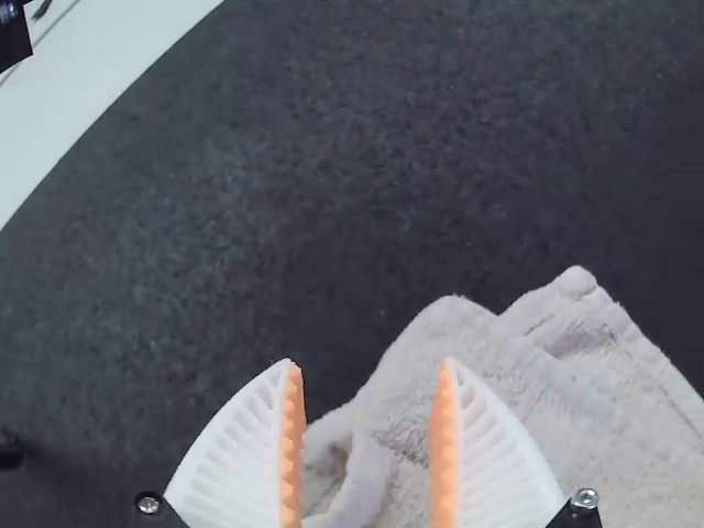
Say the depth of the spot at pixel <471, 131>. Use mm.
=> ~275 mm
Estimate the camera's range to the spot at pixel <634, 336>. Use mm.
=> ~208 mm
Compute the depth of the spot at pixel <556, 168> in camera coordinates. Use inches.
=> ~10.0 in
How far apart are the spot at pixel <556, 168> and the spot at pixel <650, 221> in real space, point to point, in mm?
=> ~50 mm
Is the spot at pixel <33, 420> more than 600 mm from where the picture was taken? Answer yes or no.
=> no
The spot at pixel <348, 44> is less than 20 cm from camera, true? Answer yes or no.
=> no
